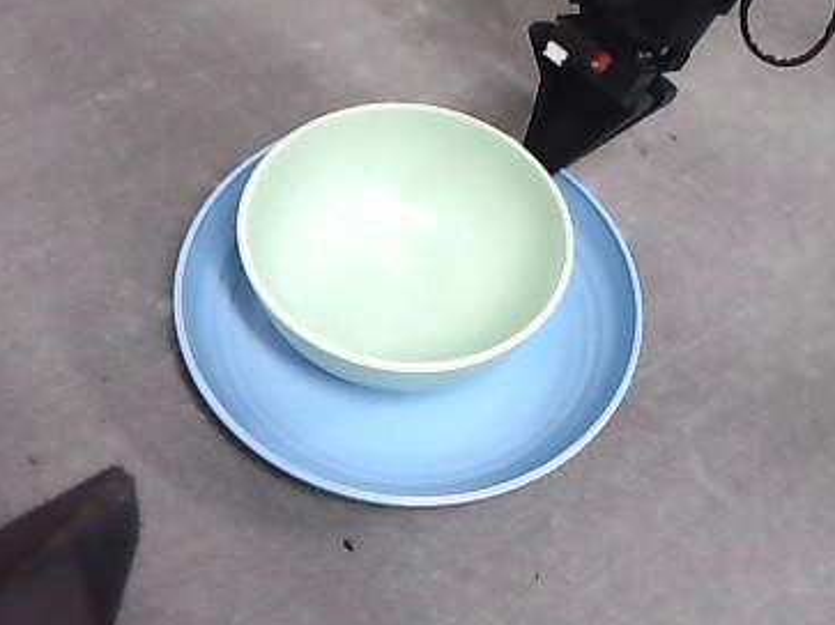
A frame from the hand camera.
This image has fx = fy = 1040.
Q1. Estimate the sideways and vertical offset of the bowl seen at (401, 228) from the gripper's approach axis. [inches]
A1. left 2.4 and down 3.8

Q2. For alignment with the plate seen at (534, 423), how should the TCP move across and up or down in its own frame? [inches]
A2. right 0.1 and down 6.2

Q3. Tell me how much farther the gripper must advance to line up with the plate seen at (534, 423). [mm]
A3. 281

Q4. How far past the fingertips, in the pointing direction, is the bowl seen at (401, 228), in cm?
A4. 35.7

